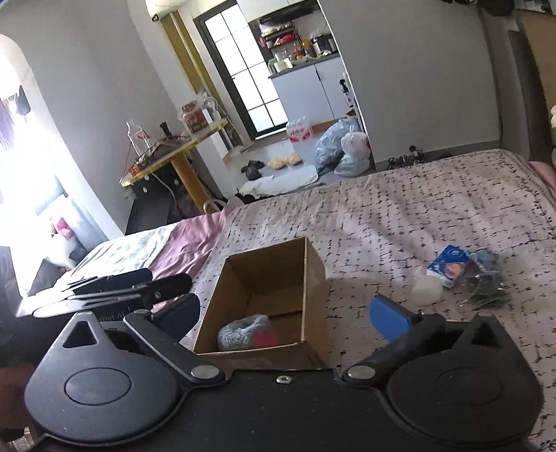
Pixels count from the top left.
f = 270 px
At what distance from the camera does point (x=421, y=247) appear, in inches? Approx. 17.1 in
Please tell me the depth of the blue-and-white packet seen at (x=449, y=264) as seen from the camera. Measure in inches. Approx. 13.7 in
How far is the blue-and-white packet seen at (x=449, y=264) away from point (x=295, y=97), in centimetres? Approx. 260.3 cm
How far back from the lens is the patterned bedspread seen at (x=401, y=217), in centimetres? Approx. 51.3 cm
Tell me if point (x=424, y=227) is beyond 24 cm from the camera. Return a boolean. True
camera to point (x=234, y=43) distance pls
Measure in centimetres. Approx. 268.6 cm
